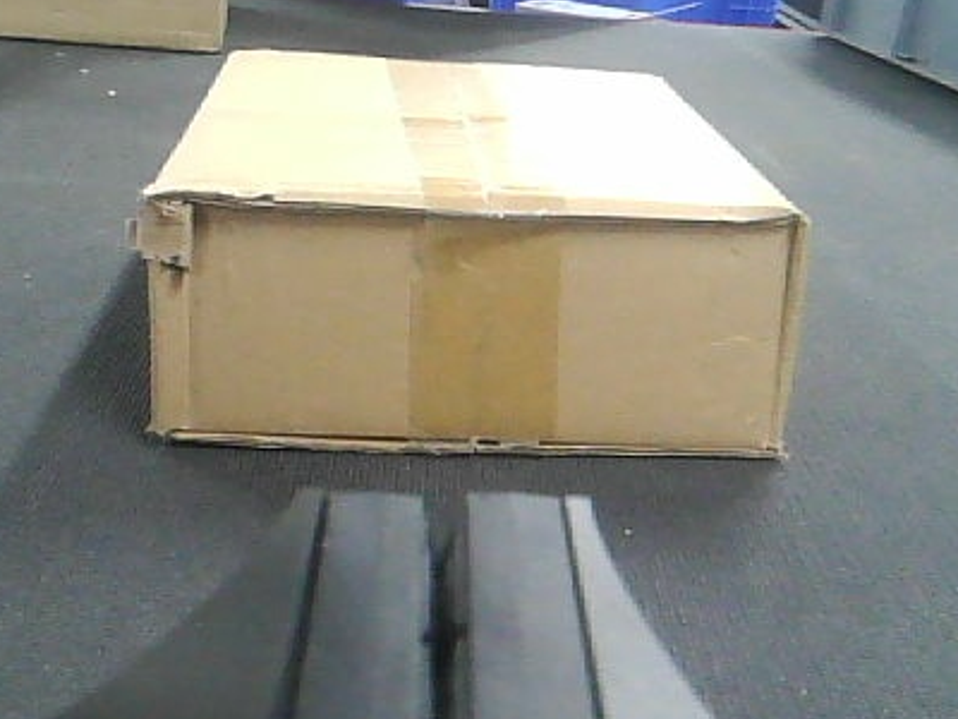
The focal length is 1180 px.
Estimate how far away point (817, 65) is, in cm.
114.1
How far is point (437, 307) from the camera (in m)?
0.405
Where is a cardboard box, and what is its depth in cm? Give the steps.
Location: (473, 257)
Opposite edges: (136, 242), (804, 268)
Apparent span = sqrt((804 - 136)**2 + (268 - 242)**2) = 669 px
Actual span ~ 22.5 cm
Depth = focal length * actual span / apparent span = 1180 * 22.5 / 669 = 39.7 cm
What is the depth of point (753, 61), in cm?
114.7
